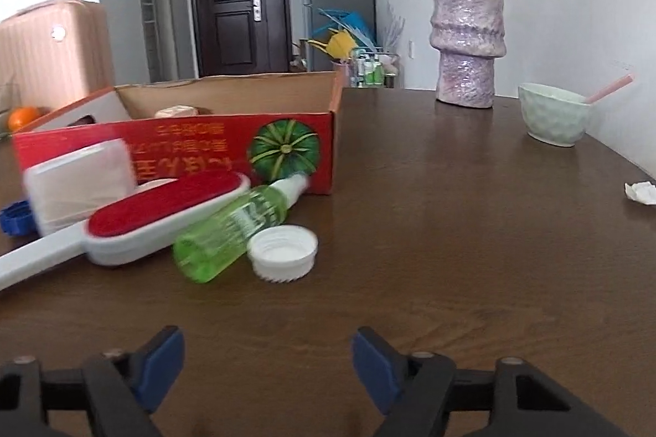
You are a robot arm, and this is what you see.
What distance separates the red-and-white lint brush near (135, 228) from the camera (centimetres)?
The red-and-white lint brush near (135, 228) sits about 25.4 centimetres away.
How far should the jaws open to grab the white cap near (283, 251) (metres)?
Something like 0.040 metres.
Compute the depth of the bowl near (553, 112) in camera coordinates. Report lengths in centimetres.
40.9 centimetres or so.
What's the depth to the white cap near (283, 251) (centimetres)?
I'd estimate 23.8 centimetres.
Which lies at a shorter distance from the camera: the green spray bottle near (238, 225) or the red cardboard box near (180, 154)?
The green spray bottle is nearer the lens.
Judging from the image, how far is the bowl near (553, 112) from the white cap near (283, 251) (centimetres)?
Close to 42.2 centimetres.
